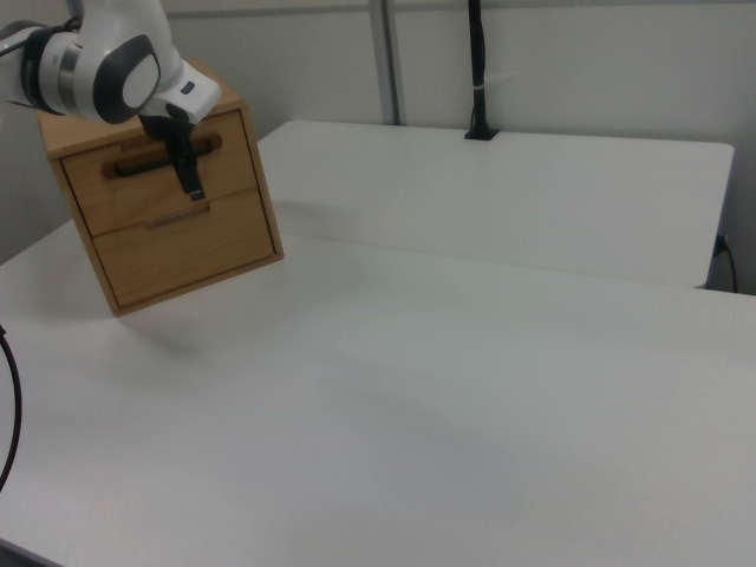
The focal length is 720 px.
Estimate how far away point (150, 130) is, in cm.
99.7
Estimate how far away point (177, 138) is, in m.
1.008
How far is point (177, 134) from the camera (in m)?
1.002
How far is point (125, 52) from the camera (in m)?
0.826
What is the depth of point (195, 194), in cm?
108.0
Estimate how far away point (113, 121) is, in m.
0.849
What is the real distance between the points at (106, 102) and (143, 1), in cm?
12.8
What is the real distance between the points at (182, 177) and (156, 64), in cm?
19.4
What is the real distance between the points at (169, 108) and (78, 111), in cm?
12.8
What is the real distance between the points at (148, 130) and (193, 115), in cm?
10.8
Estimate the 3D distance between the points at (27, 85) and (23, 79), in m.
0.008
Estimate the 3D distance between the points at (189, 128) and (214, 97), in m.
0.081
